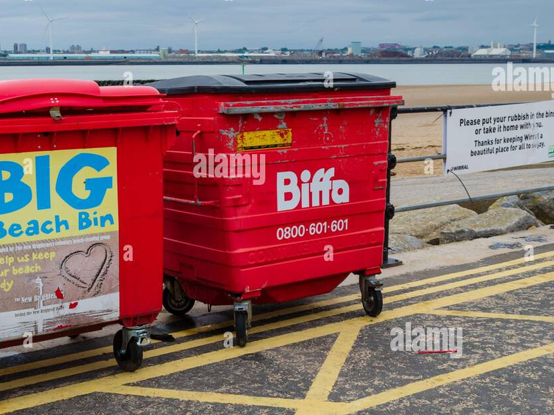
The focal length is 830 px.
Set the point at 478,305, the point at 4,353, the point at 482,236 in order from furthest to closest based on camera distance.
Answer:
1. the point at 482,236
2. the point at 478,305
3. the point at 4,353

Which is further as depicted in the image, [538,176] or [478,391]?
[538,176]

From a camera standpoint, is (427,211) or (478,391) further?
(427,211)

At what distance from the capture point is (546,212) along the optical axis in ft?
33.5

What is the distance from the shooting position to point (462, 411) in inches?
169

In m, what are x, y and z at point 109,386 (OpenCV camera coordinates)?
(-0.93, 1.00, 4.56)

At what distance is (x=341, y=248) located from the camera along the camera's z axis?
573cm

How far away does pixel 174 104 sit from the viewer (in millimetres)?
4997

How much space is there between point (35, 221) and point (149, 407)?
3.72 ft

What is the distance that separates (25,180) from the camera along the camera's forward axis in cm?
417

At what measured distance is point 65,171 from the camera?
4292mm

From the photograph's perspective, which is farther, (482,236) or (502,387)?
(482,236)

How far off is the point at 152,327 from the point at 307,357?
3.22 feet

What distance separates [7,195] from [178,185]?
1.52 meters

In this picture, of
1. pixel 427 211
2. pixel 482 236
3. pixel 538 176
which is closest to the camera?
pixel 482 236

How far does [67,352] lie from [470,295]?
3.20 m

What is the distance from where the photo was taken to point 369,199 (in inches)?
231

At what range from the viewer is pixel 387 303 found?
6380 mm

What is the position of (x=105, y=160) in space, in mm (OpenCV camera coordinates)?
(-929, -256, 4447)

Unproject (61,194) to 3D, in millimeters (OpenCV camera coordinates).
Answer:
(-1132, -68, 4281)

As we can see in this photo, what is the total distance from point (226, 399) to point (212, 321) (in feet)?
4.99

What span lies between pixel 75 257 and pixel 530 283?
4.12m

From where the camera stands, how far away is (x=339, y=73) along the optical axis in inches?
236
